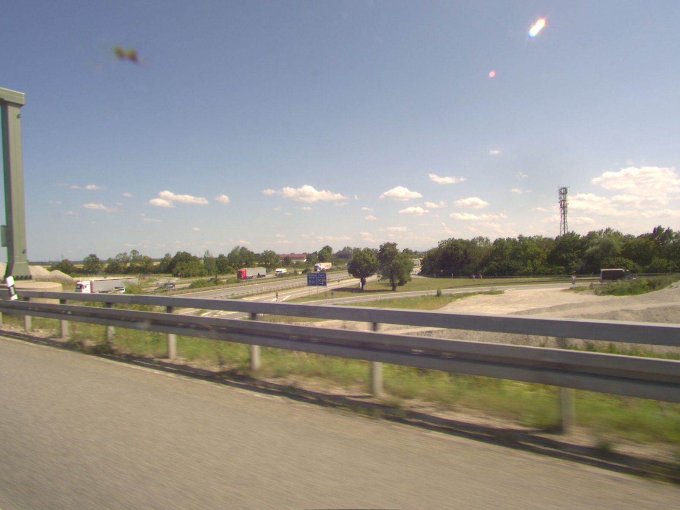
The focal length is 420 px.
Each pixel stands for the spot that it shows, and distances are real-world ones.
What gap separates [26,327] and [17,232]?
6.40 metres

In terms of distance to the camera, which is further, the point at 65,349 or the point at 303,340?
the point at 303,340

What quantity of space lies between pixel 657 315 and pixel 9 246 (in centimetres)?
3708

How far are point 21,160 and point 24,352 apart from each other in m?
10.2

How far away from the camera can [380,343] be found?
3790 centimetres

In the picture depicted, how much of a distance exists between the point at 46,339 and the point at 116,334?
1415 millimetres

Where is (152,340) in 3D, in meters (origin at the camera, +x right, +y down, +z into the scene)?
(-3.70, 1.63, 8.37)

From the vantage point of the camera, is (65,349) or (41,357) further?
(65,349)

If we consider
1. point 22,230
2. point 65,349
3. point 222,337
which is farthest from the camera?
point 22,230

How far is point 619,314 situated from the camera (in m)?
29.7

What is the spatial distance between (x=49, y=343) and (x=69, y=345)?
2.29ft

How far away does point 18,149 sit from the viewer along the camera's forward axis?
15.3m

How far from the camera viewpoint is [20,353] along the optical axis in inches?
286

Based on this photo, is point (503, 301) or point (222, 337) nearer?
point (222, 337)

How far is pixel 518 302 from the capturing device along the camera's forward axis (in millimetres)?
76753

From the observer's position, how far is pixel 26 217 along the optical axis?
15.5 meters

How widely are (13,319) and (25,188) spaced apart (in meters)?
4.62

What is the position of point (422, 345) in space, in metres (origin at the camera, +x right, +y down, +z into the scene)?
(6.95, 7.34, 34.80)

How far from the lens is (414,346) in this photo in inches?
1382

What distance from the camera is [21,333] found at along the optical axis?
9.74 m

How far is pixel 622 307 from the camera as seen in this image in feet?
112

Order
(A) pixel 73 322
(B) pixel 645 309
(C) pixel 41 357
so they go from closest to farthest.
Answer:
(C) pixel 41 357 < (A) pixel 73 322 < (B) pixel 645 309

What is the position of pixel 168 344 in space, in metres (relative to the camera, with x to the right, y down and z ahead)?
(-2.87, 1.44, 7.09)
